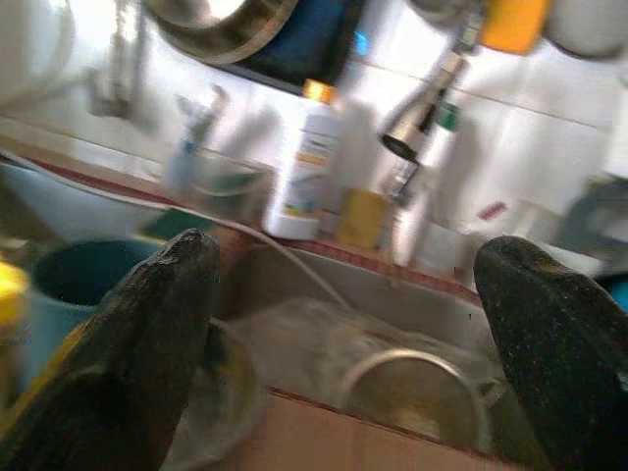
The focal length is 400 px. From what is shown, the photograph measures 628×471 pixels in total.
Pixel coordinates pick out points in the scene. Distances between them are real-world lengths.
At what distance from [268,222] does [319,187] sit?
0.091m

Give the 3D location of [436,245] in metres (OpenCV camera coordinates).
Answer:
(0.184, 0.024, 0.601)

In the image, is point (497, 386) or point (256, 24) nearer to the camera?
point (497, 386)

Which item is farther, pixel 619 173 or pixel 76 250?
pixel 619 173

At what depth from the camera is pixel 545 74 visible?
578mm

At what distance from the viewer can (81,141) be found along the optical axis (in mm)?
688

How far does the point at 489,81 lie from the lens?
1.929ft

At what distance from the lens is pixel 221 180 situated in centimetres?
55.4

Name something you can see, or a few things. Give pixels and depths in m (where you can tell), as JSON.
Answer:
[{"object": "metal pot", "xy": [412, 384], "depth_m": 0.518}, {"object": "mug", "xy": [70, 279]}]

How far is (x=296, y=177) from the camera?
0.557 metres

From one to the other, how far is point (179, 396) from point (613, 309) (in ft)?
0.259

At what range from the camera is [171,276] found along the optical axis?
73mm

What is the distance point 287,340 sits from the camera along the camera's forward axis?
0.534 m

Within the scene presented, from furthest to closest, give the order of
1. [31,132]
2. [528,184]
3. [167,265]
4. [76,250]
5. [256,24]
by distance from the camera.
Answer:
[31,132] > [528,184] > [256,24] > [76,250] > [167,265]

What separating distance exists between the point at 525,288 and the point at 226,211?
51.6 cm

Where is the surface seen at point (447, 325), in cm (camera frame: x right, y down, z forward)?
(20.2, 14.4, 60.0)

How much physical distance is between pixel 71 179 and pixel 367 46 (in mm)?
499

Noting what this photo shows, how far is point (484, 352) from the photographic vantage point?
55.1 cm
